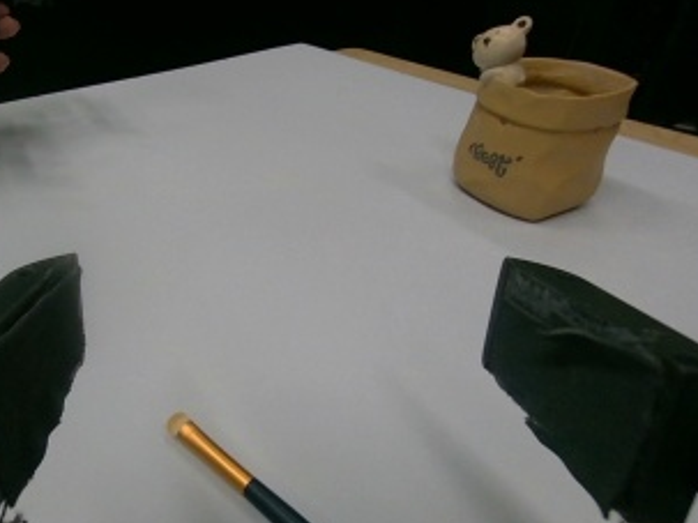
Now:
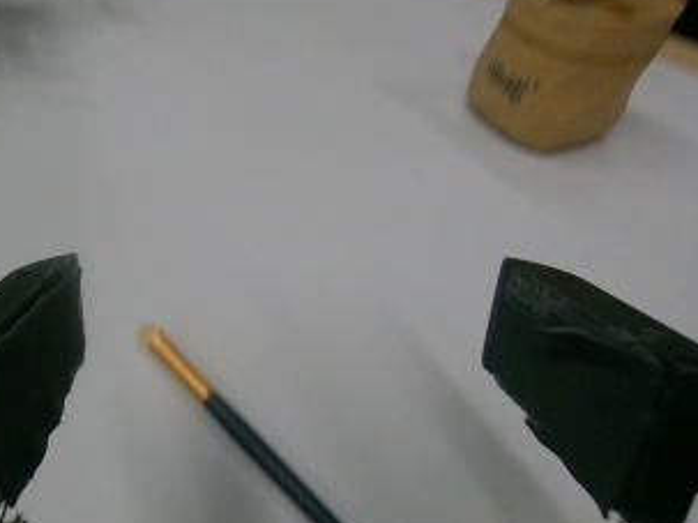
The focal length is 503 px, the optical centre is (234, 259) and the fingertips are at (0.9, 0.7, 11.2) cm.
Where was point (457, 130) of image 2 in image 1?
[447, 205]
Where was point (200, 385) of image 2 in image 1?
[240, 474]
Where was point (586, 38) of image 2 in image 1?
[560, 112]
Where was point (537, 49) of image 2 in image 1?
[515, 126]
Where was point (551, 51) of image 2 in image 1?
[528, 128]
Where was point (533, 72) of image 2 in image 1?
[513, 149]
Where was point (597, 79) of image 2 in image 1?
[575, 148]
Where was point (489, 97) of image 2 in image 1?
[475, 174]
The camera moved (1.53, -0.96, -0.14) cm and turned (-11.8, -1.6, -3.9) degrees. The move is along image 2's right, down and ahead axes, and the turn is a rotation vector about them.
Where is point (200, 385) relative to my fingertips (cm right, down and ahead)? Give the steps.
In image 1: (240, 474)
Lens distortion: small
Without the rotation = (240, 474) rotated by (11.8, 1.6, 3.9) degrees = (243, 360)
Parallax in x = 243 - 200 = 43 px
Pixels from centre = 243 - 234 = 9 px
Depth = (focal length × move right - pixels from centre × move ahead) / parallax = (503 × 1.53 - 9 × (-0.14)) / 43 = (769.59 - (-1.26)) / 43 = 770.85 / 43 = 17.9 cm
Right of the camera = (x - centre x) × depth / focal length = (200 - 234) × 17.9 / 503 = -1.2 cm
Down from the camera = (y - centre y) × depth / focal length = (385 - 259) × 17.9 / 503 = 4.5 cm
Offset = (right, down, depth) - fingertips = (-1.2, 4.5, 17.9) - (0.9, 0.7, 11.2) = (-2.1, 3.8, 6.7) cm
Would closing now pinch that exact spot? no
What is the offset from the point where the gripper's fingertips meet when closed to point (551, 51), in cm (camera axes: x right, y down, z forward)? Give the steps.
In image 1: (528, 128)
Lens distortion: small
Without the rotation = (528, 128) rotated by (11.8, 1.6, 3.9) degrees = (584, 29)
Parallax in x = 584 - 551 = 33 px
Pixels from centre = 584 - 234 = 350 px
Depth = (focal length × move right - pixels from centre × move ahead) / parallax = (503 × 1.53 - 350 × (-0.14)) / 33 = (769.59 - (-49)) / 33 = 818.59 / 33 = 24.8 cm
Right of the camera ≈ 15.9 cm
Down from the camera ≈ -10.4 cm
Offset = (right, down, depth) - fingertips = (15.9, -10.4, 24.8) - (0.9, 0.7, 11.2) = (15.0, -11.1, 13.6) cm
Would closing now pinch that exact spot? no
